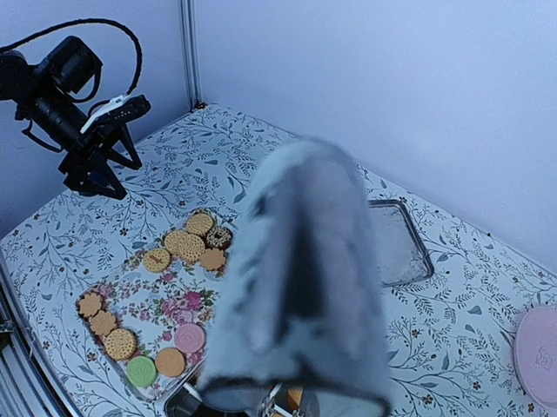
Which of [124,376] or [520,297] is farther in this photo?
[520,297]

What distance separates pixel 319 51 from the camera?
561 mm

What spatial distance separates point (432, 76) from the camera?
45.4cm

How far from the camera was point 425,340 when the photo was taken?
1.253 feet

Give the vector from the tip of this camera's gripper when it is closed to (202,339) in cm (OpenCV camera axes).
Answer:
(-10.8, 13.1, 27.9)

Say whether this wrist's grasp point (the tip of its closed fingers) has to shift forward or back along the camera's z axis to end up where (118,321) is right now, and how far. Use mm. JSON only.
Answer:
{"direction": "forward", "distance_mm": 284}

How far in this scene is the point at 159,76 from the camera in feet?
2.356

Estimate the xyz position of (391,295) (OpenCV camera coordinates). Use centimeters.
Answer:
(17.8, 14.2, 43.7)

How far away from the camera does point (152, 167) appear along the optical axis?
631 mm

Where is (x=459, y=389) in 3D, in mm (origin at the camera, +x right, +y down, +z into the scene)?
(49, 50, 60)

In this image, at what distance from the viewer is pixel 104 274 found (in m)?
0.435

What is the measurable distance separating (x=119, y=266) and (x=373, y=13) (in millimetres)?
628

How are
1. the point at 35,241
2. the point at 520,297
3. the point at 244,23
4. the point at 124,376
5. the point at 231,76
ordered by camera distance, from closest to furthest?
the point at 124,376
the point at 520,297
the point at 35,241
the point at 244,23
the point at 231,76

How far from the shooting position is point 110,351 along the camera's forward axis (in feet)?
1.096

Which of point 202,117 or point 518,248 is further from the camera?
point 202,117

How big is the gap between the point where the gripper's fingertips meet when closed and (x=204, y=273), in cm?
37.9

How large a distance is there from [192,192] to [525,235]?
716 mm

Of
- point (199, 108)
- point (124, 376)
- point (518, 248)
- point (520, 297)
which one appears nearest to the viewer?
point (124, 376)

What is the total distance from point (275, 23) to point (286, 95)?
0.179 metres

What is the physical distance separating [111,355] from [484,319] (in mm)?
587

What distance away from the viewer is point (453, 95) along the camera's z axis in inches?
17.70

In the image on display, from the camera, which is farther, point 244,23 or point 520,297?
point 244,23

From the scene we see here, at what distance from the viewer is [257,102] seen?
2.466 feet

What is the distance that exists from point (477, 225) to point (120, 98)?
2.315 feet

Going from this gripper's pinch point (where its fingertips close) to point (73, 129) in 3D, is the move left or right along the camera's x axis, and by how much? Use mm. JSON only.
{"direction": "left", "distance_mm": 275}

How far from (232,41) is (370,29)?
360 mm

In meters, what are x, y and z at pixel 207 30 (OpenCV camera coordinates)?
(-0.194, -0.475, 0.687)
